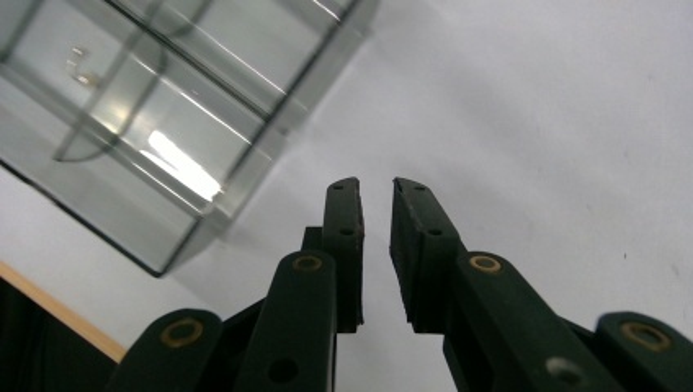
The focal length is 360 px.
Q1. Tell me the distance from the viewpoint to the box seen at (162, 105).
(1) 100mm
(2) 66mm
(3) 150mm
(4) 226mm
A1. 3

Q2. Tell me the distance from the camera to the point at (118, 33).
(1) 1199mm
(2) 147mm
(3) 296mm
(4) 596mm
A2. 2

Q3. How far is the point at (187, 247) from me, looking through this camera?
(1) 112mm
(2) 196mm
(3) 64mm
A3. 1

